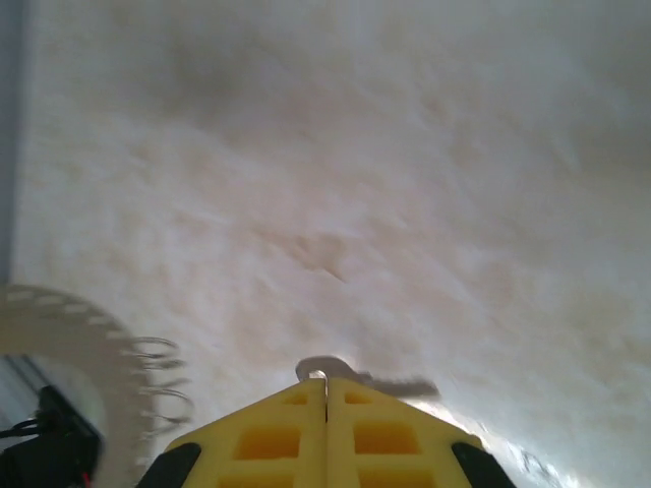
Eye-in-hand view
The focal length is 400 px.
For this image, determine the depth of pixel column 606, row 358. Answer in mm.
Approx. 174 millimeters.
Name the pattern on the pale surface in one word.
Mottled
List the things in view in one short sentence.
In view are yellow gripper fingers, a grey metal object, a curved beige part with wire-like loops, a black device and a pale surface.
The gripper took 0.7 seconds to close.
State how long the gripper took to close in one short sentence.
The gripper took 0.7 seconds to close.
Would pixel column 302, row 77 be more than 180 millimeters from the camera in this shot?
Yes.
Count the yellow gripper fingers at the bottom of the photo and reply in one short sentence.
There are two yellow gripper fingers.
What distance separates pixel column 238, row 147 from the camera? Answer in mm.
Approx. 299 millimeters.
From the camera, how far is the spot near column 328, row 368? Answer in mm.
Approx. 259 millimeters.
